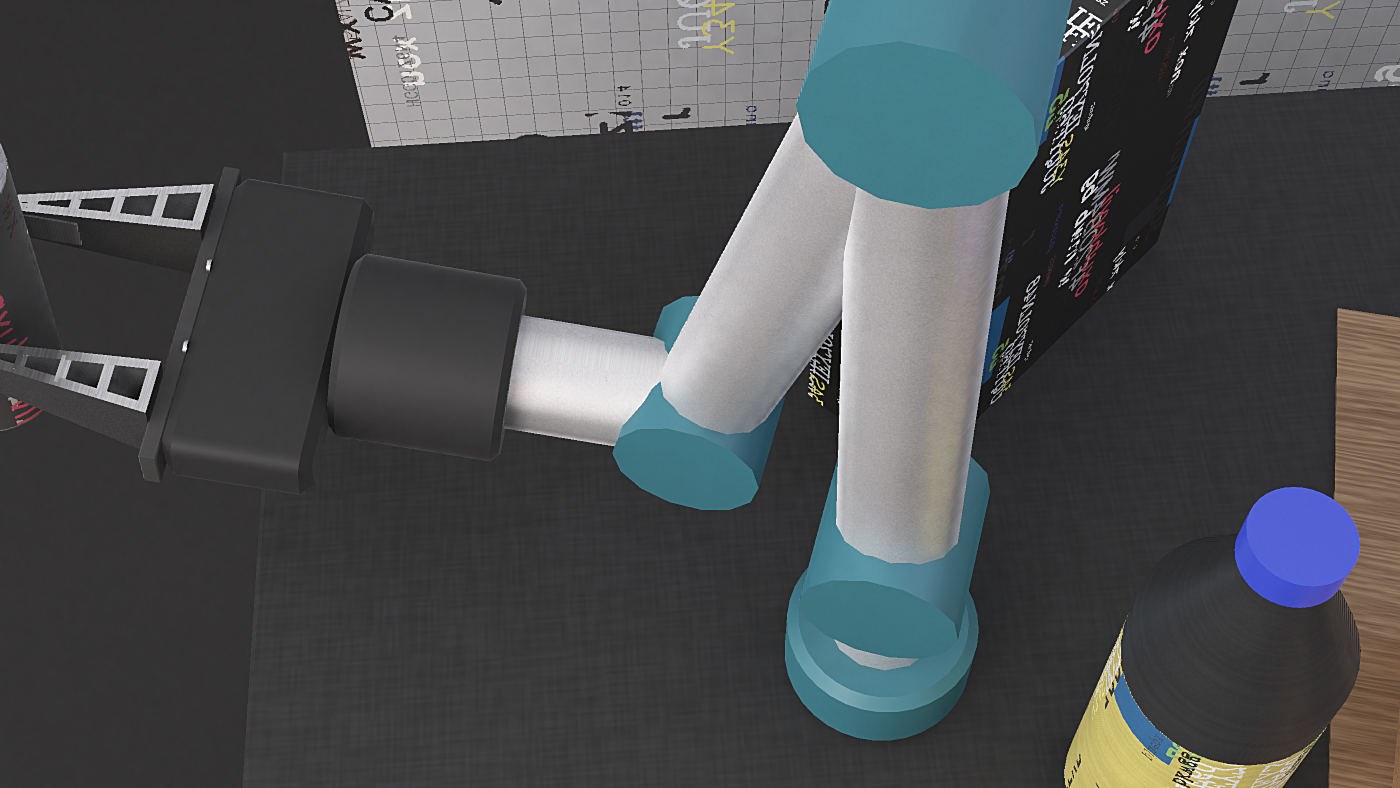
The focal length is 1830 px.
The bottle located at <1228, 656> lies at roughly 51.6 cm from the camera.
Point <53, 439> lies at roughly 173.9 cm from the camera.
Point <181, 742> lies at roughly 157.6 cm from the camera.
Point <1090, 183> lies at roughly 67.2 cm from the camera.
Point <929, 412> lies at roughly 51.0 cm from the camera.
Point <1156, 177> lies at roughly 73.4 cm from the camera.
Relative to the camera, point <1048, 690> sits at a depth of 68.8 cm.
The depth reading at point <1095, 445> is 74.4 cm.
